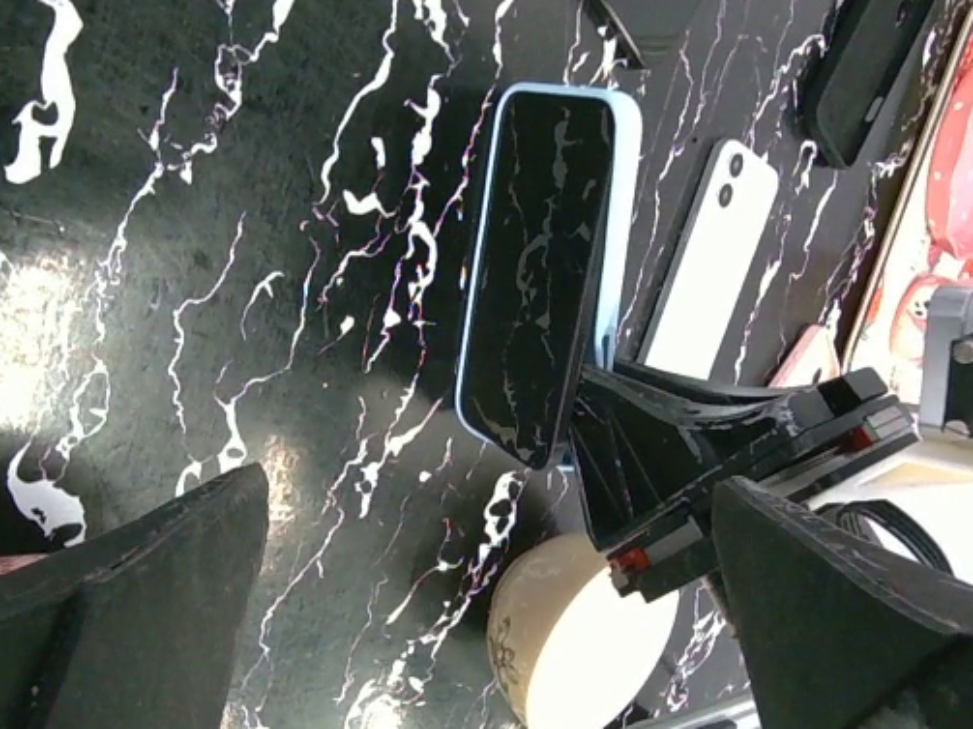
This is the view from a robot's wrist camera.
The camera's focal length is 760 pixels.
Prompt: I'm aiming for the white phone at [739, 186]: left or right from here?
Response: Right.

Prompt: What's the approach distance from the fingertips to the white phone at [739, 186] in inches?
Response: 11.5 in.

